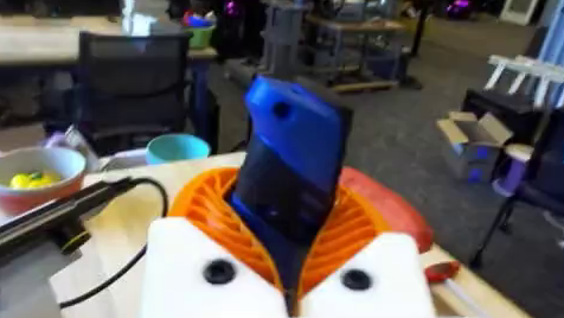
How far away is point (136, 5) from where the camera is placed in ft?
7.08

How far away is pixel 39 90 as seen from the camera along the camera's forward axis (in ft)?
6.54

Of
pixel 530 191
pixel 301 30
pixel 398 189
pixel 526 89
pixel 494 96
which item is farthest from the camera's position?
pixel 301 30

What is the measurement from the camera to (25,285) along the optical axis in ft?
0.80

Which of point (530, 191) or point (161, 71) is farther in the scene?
point (530, 191)

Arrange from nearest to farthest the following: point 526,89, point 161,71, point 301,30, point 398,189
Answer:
point 161,71
point 398,189
point 526,89
point 301,30

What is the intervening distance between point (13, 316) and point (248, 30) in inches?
182.95

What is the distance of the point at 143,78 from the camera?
1834mm

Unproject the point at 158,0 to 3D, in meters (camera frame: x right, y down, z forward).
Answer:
(-0.634, -0.812, 2.218)

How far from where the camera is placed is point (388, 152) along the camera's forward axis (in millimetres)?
3450

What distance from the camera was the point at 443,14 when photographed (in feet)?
22.39

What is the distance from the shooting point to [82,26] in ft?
7.37

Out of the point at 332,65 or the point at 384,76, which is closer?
the point at 332,65

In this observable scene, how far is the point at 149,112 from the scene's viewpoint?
1916mm

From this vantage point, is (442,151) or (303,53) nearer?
(442,151)

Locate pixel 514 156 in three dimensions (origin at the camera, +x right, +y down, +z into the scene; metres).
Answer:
(1.563, -0.020, 2.902)

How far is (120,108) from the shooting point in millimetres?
1831

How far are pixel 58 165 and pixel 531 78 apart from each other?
3.99m

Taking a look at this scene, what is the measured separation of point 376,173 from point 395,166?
8.86 inches

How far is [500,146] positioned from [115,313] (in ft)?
9.84

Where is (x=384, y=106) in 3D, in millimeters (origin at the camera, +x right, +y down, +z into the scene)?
(1063, -548, 4490)

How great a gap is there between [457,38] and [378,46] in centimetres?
274.3

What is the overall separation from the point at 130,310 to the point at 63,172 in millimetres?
308
